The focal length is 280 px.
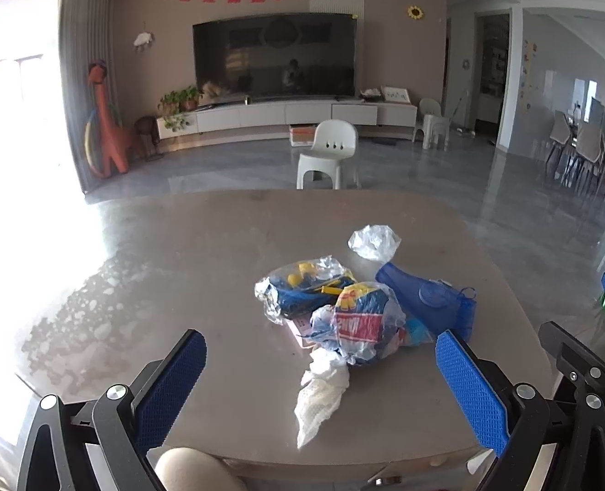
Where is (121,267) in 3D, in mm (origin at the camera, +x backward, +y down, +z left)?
(-519, 43, 393)

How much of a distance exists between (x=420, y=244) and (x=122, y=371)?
59.8cm

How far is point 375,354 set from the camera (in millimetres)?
304

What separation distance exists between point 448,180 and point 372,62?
152.1 cm

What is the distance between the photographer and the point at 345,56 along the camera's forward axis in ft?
7.499

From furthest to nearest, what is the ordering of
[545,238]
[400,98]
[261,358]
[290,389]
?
[400,98], [545,238], [261,358], [290,389]

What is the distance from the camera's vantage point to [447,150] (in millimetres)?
2688

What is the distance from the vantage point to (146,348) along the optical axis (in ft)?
1.181

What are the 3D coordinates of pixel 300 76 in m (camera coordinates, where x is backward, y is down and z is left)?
(-2.392, -1.656, 0.037)

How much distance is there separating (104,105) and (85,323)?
2.566 m

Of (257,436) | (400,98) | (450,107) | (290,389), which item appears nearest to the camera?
(257,436)

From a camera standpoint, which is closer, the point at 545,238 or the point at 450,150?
the point at 545,238

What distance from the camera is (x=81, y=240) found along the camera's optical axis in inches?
24.49

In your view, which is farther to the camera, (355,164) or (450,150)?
(450,150)

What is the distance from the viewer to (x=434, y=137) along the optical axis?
8.555 feet

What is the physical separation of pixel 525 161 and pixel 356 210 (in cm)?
363.0

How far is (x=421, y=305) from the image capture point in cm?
40.4

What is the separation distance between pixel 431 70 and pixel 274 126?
72.95 inches

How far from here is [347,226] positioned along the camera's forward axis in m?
0.622

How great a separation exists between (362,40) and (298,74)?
76.2 cm

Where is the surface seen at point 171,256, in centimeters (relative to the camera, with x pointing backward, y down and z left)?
(-54.5, 2.2, 27.6)

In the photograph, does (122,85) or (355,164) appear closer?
(355,164)

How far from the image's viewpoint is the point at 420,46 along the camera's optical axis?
226.8cm
